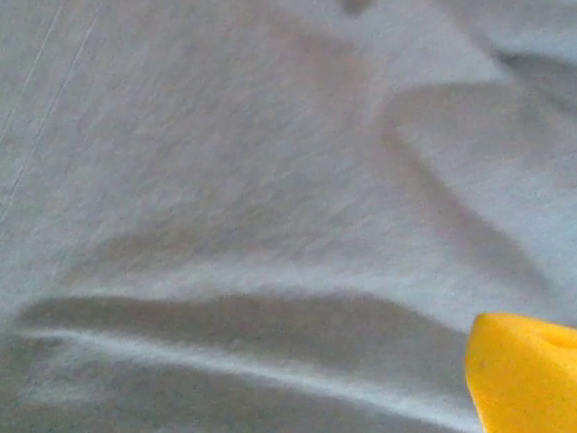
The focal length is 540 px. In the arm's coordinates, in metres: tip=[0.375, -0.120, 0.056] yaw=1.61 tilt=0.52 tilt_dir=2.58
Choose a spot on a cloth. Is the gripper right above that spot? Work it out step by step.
Cloth: pixel (285, 88)
Going straight down, the gripper lands at: (170, 284)
Offset right in the image ≈ 0.029 m
Offset up in the image ≈ 0.046 m
Image right, in the arm's axes = (cos(yaw), sin(yaw)) = (cos(1.61), sin(1.61)) = (-0.039, 0.999)
Image up, in the arm's axes = (-sin(yaw), cos(yaw)) = (-0.999, -0.039)
Move = offset right * image right + offset up * image up = 0.029 * (-0.039, 0.999) + 0.046 * (-0.999, -0.039) = (-0.047, 0.027) m
Goal = tip + move = (0.375, -0.120) + (-0.047, 0.027) = (0.328, -0.093) m
Distance to move = sqrt((-0.047)^2 + 0.027^2) = 0.054 m
Lined up (within 0.02 m)? 0.054 >= 0.02, so no
